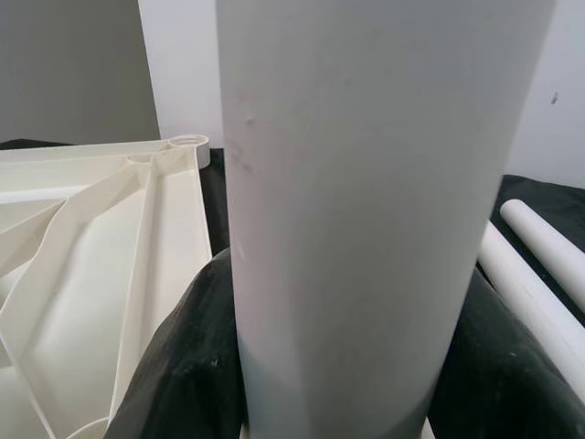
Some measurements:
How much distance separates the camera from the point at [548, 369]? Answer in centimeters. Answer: 5.6 cm
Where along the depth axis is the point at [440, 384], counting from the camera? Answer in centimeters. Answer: 6.2 cm
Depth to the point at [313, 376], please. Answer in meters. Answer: 0.056 m
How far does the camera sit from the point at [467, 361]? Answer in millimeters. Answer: 56 mm
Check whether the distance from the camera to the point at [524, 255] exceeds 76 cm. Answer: no
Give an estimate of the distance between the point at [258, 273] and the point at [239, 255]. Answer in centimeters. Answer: 0.5 cm
